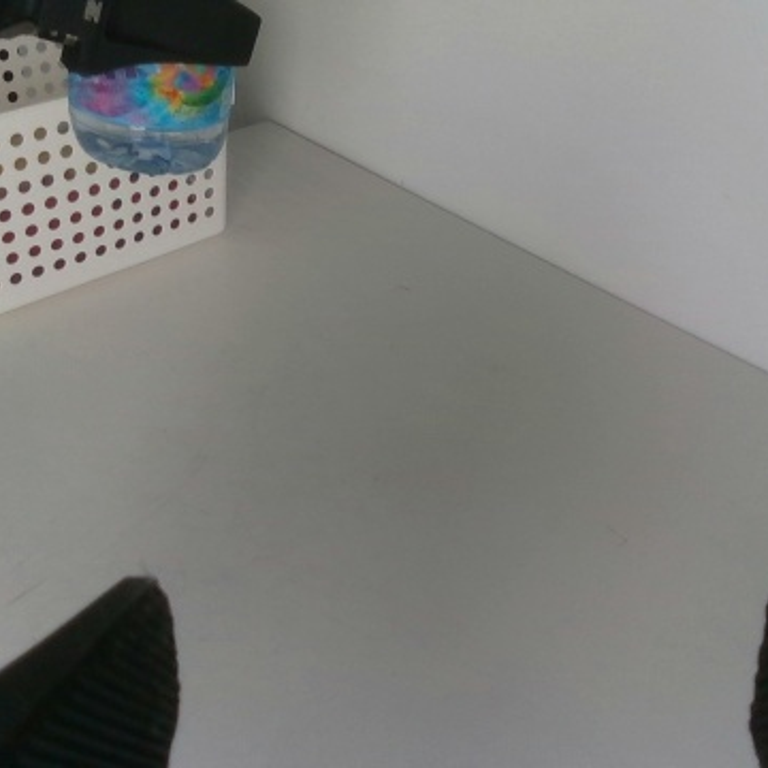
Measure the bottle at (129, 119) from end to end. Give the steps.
True span ≈ 5.9 cm
Opposite edges: (73, 119), (227, 119)
Span in pixels = 227 - 73 = 154 px
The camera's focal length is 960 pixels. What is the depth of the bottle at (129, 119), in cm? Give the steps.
Distance from the camera = focal length · true span / span in pixels = 960 · 5.9 / 154 = 36.8 cm
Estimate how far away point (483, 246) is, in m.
0.77
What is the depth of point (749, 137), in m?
0.60
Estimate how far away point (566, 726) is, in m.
0.43
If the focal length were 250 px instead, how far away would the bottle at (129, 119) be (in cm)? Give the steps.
Distance from the camera = focal length · true span / span in pixels = 250 · 5.9 / 154 = 9.6 cm
